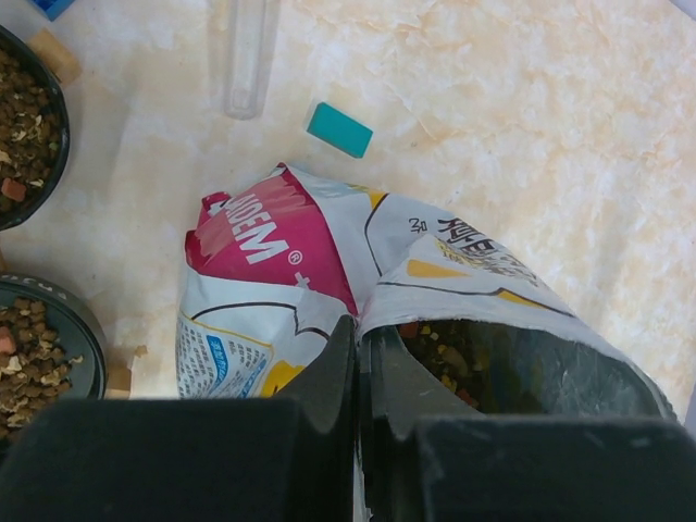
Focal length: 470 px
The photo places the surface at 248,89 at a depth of 364 millimetres.
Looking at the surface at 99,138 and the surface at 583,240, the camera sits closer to the surface at 99,138.
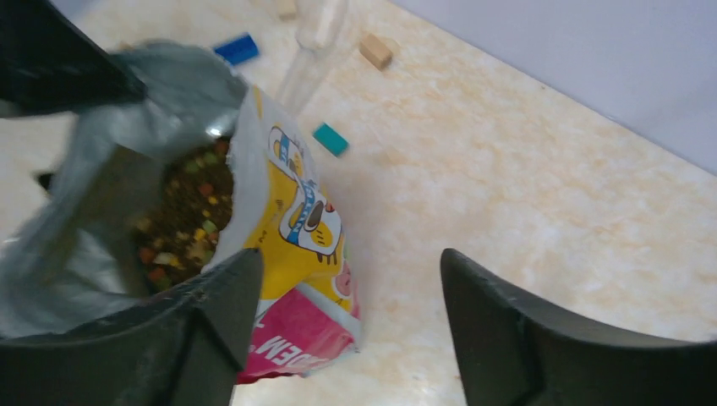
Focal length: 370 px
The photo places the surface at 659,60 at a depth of 458 millimetres.
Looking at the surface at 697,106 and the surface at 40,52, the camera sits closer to the surface at 40,52.
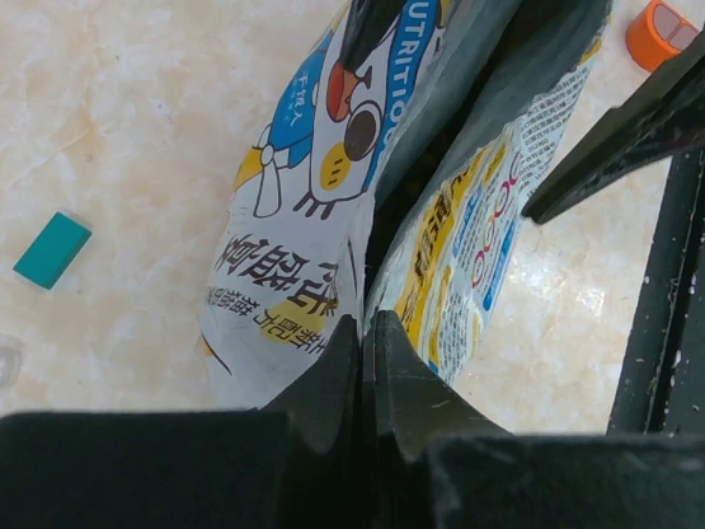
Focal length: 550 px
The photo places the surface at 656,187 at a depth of 454 millimetres.
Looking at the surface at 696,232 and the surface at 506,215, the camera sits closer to the surface at 506,215.
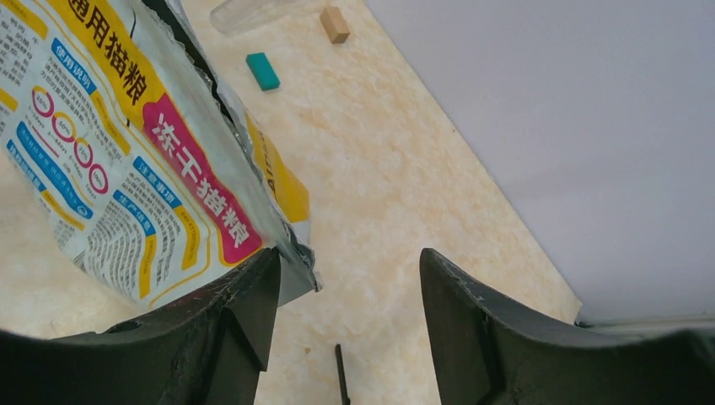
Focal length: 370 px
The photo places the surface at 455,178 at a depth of 620 millimetres.
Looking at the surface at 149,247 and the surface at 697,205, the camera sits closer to the surface at 149,247.
